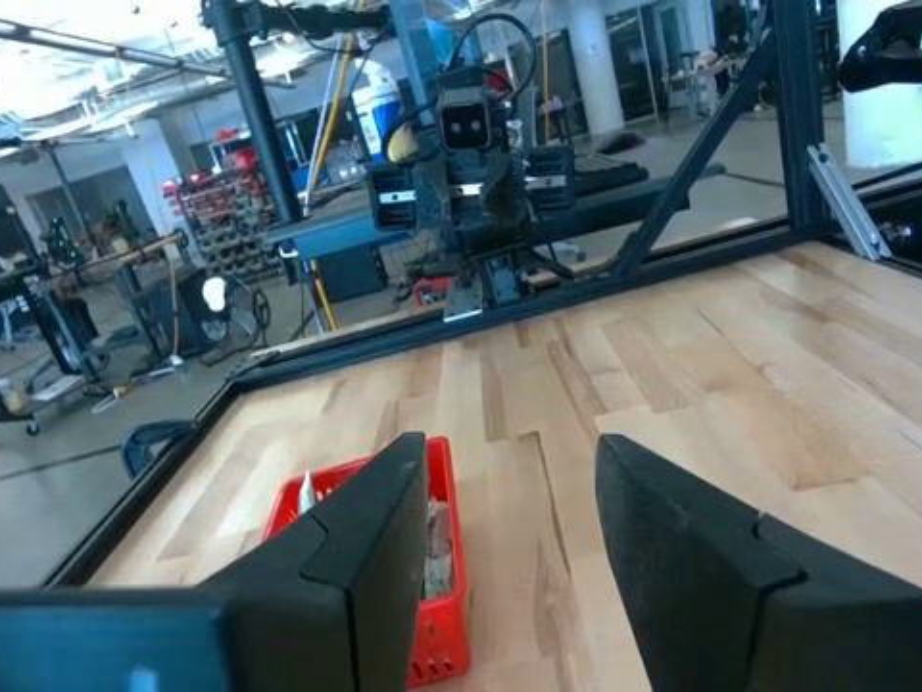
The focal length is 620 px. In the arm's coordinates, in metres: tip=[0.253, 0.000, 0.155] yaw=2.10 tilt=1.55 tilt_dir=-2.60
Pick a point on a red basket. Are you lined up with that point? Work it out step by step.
Red basket: at (440, 641)
Spot straight below the gripper: below the image
Offset right in the image ≈ -0.064 m
Offset up in the image ≈ 0.123 m
Image right, in the arm's axes = (cos(yaw), sin(yaw)) = (cos(2.10), sin(2.10)) = (-0.505, 0.863)
Image up, in the arm's axes = (-sin(yaw), cos(yaw)) = (-0.863, -0.505)
Move = offset right * image right + offset up * image up = -0.064 * (-0.505, 0.863) + 0.123 * (-0.863, -0.505) = (-0.074, -0.117) m
Target = tip + move = (0.253, 0.000) + (-0.074, -0.117) = (0.179, -0.117) m
Distance to move = sqrt((-0.074)^2 + (-0.117)^2) = 0.138 m
Lined up (within 0.02 m)? 0.138 >= 0.02, so no
